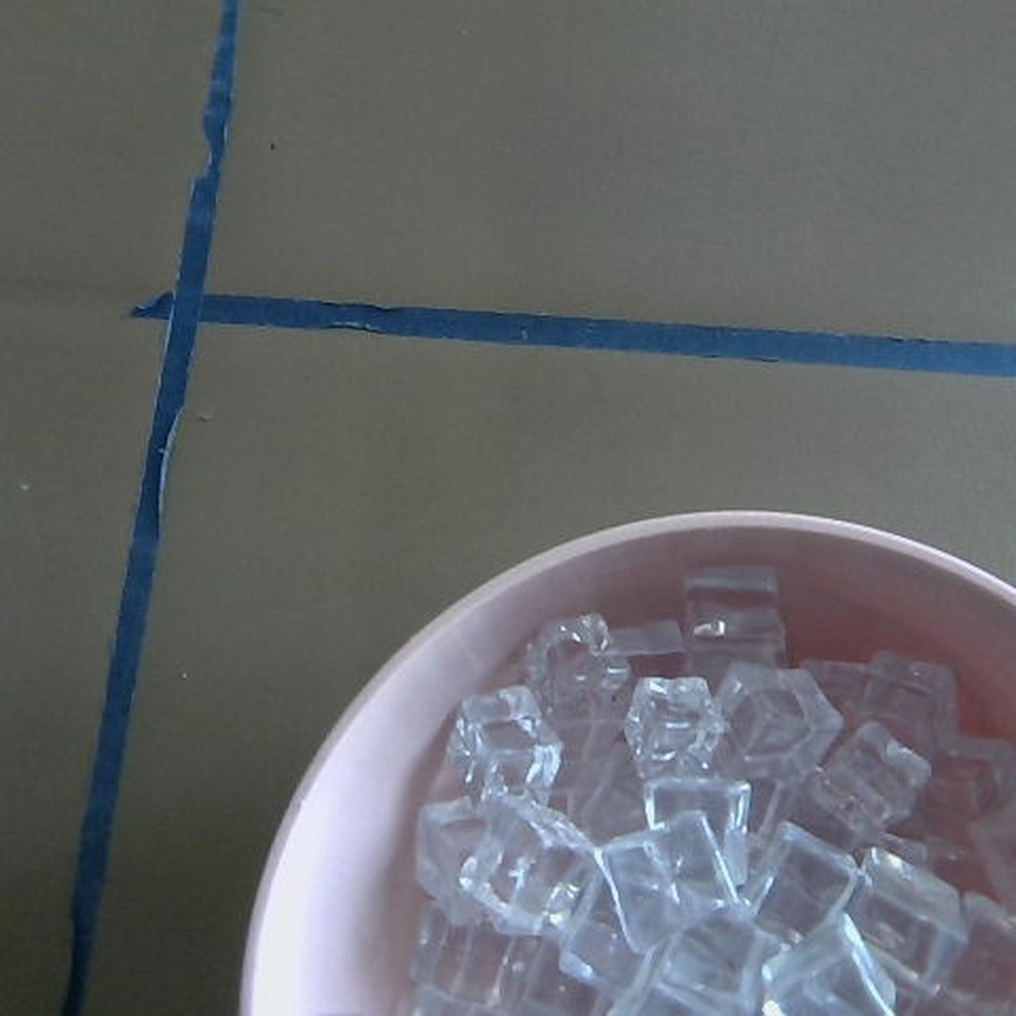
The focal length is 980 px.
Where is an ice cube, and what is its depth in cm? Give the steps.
Position in the image: (672, 729)
Edges: (625, 728), (722, 728)
Span in pixels = 722 - 625 = 97 px
Actual span ≈ 2.4 cm
Depth = focal length * actual span / span in pixels = 980 * 2.4 / 97 = 24.2 cm
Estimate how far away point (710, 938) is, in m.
0.222
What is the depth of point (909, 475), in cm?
29.8
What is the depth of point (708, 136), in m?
0.319
